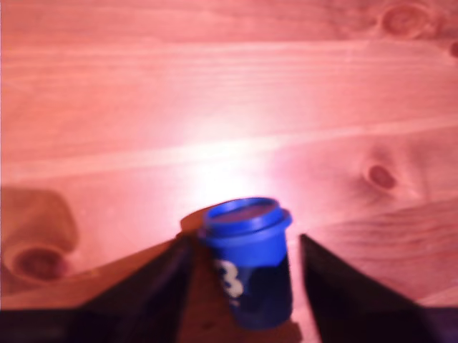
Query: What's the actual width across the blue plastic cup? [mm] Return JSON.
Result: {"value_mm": 27}
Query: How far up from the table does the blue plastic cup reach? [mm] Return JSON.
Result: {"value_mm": 34}
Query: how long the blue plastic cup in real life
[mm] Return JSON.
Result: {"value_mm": 50}
